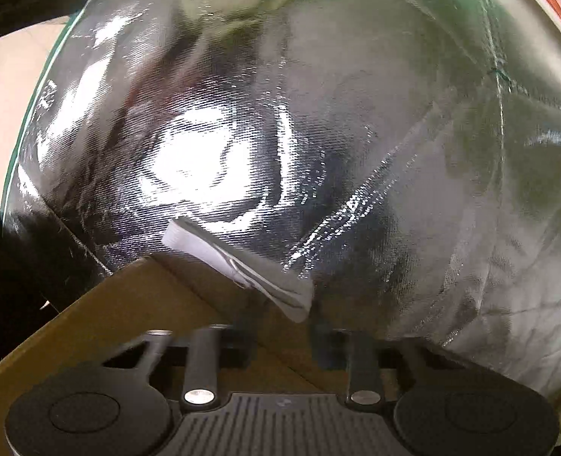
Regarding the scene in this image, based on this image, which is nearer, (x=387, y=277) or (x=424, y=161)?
(x=424, y=161)

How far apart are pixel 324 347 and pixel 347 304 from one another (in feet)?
0.266

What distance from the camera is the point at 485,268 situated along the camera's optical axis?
0.141 meters

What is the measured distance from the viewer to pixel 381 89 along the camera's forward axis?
0.415 feet

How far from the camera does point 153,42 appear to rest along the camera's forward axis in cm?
13.3

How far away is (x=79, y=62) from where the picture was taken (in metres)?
0.140

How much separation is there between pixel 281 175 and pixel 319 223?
0.108 feet

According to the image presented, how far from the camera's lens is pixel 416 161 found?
0.440 feet

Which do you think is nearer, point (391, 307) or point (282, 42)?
point (282, 42)

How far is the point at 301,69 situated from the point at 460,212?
115mm

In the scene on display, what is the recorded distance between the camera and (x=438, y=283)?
0.149 m

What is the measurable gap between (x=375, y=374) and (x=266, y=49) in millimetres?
152

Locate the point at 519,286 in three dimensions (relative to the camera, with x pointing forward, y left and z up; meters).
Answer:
(0.137, -0.160, -0.035)

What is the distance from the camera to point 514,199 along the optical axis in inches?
4.94

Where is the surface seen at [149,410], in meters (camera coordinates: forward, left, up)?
(0.045, 0.027, -0.037)

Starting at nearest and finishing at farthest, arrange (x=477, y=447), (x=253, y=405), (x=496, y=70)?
(x=477, y=447), (x=253, y=405), (x=496, y=70)

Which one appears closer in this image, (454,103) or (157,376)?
(157,376)

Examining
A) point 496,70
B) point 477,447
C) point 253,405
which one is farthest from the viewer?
point 496,70

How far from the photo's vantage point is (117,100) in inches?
5.72

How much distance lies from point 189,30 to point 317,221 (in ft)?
0.445

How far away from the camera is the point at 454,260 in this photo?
0.473 ft

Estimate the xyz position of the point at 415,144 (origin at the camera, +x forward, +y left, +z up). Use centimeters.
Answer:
(13.2, -7.0, 4.4)

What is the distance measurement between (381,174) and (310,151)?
0.127ft
